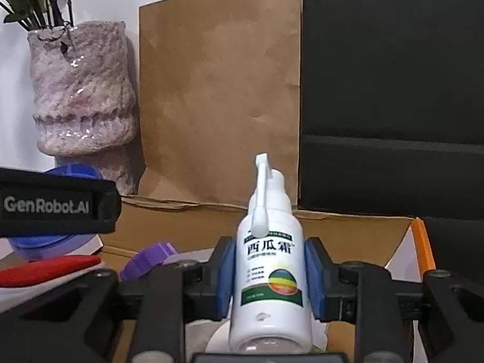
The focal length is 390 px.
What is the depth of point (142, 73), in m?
0.44
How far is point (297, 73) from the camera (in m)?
0.36
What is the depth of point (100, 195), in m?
0.12
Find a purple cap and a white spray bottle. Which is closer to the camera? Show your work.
Purple cap: at (161, 250), depth ≈ 29.4 cm
White spray bottle: at (270, 314), depth ≈ 10.0 cm
Compare the depths: 10.0 < 29.4
Closer: white spray bottle
